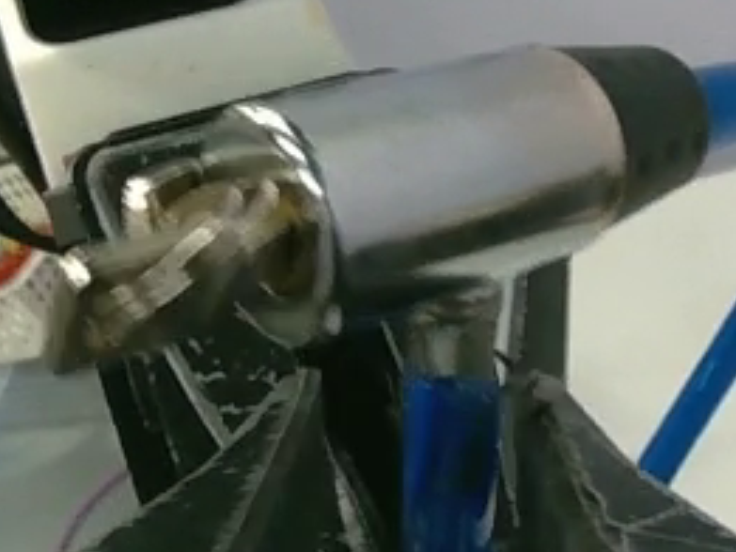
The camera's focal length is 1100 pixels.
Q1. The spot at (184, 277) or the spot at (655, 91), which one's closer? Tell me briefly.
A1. the spot at (184, 277)

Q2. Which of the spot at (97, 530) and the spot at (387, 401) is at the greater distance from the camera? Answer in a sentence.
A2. That's the spot at (97, 530).

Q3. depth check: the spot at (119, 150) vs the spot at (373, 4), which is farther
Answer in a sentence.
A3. It's the spot at (373, 4).

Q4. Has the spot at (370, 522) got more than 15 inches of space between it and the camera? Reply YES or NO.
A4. NO

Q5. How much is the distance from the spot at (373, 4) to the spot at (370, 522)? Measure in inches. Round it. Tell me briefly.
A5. Looks like 26 inches.

